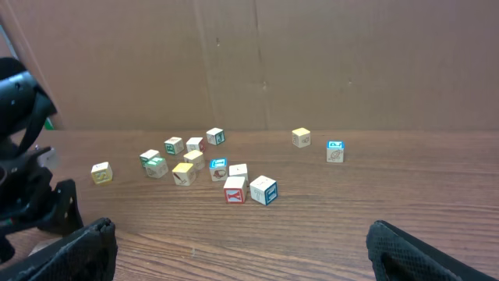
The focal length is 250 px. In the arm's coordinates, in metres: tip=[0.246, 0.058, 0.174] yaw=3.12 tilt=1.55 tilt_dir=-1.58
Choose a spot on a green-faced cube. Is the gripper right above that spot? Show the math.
Green-faced cube: at (157, 167)
Going straight down, the gripper lands: below the picture
Error right in the picture ≈ -0.203 m
Error up in the picture ≈ 0.350 m
Picture right, in the arm's axes = (cos(yaw), sin(yaw)) = (cos(3.12), sin(3.12)) = (-1.000, 0.022)
Picture up, in the arm's axes = (-sin(yaw), cos(yaw)) = (-0.022, -1.000)
Move = error right * picture right + error up * picture up = -0.203 * (-1.000, 0.022) + 0.350 * (-0.022, -1.000) = (0.195, -0.354) m
Target = tip + move = (0.246, 0.058) + (0.195, -0.354) = (0.441, -0.296) m
Distance to move = sqrt(0.195^2 + (-0.354)^2) = 0.404 m
Lined up (within 0.02 m)? 0.404 >= 0.02, so no
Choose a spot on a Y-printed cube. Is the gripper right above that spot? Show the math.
Y-printed cube: at (263, 184)
Going straight down, the gripper lands: below the picture
Error right in the picture ≈ 0.004 m
Error up in the picture ≈ 0.248 m
Picture right, in the arm's axes = (cos(yaw), sin(yaw)) = (cos(3.12), sin(3.12)) = (-1.000, 0.022)
Picture up, in the arm's axes = (-sin(yaw), cos(yaw)) = (-0.022, -1.000)
Move = error right * picture right + error up * picture up = 0.004 * (-1.000, 0.022) + 0.248 * (-0.022, -1.000) = (-0.009, -0.248) m
Target = tip + move = (0.246, 0.058) + (-0.009, -0.248) = (0.237, -0.190) m
Distance to move = sqrt((-0.009)^2 + (-0.248)^2) = 0.248 m
Lined up (within 0.02 m)? 0.248 >= 0.02, so no
